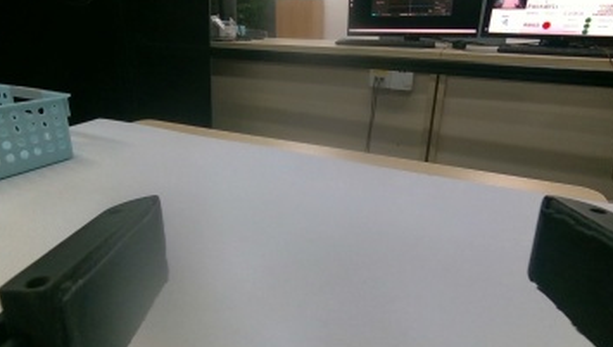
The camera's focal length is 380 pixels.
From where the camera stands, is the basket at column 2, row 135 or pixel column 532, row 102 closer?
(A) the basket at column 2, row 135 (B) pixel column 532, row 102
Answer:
(A) the basket at column 2, row 135
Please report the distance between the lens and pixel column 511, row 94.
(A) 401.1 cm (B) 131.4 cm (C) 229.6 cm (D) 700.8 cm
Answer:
(B) 131.4 cm
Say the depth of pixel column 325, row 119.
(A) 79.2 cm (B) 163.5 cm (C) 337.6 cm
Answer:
(B) 163.5 cm
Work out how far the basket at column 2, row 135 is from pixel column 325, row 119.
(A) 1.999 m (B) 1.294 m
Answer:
(B) 1.294 m
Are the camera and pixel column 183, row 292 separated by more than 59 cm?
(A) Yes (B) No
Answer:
(B) No
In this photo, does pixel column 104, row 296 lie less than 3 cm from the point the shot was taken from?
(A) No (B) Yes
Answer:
(A) No
